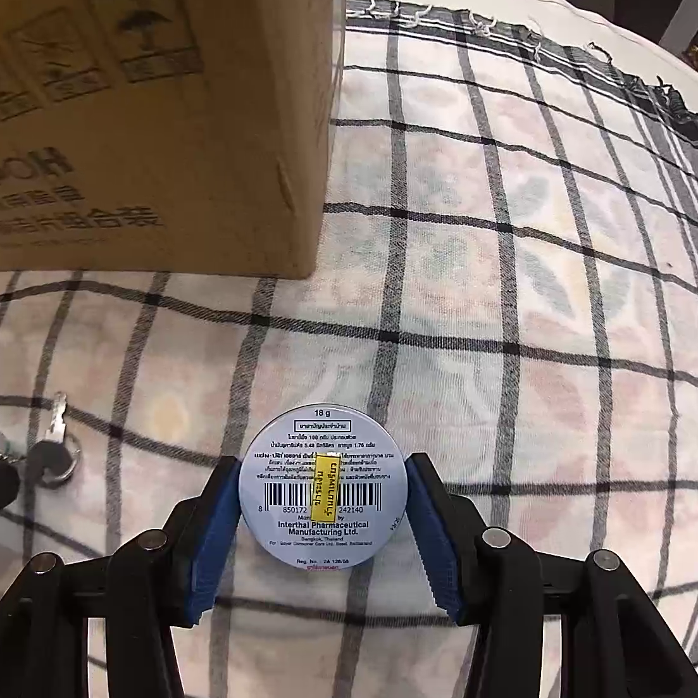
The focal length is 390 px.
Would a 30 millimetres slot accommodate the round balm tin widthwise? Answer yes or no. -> No.
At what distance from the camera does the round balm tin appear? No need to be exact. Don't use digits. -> One hundred five millimetres.
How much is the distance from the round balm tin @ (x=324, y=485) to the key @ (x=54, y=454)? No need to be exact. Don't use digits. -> One hundred twenty-five millimetres.
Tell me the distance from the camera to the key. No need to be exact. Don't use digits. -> One hundred forty-one millimetres.
